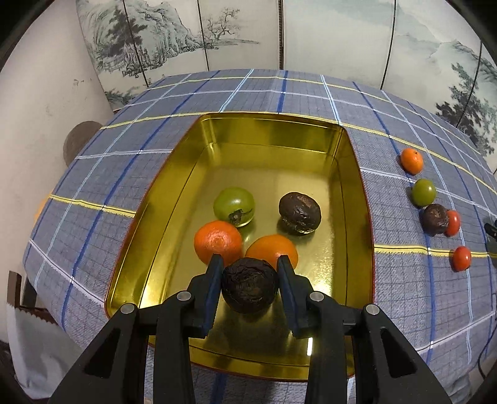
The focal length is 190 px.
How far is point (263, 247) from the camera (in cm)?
13.3
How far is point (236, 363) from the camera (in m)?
0.111
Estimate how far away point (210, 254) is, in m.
0.136
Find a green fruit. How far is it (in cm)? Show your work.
Pixel: (233, 205)
Edges: (217, 197), (253, 214)
Span in the image = sqrt((253 - 217)^2 + (214 - 197)^2) = 40 px
Physical span: about 3.4 cm
Distance = focal length * physical span / span in the image = 190 * 3.4 / 40 = 16.1 cm
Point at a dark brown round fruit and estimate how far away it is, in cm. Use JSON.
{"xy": [249, 282], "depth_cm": 10.3}
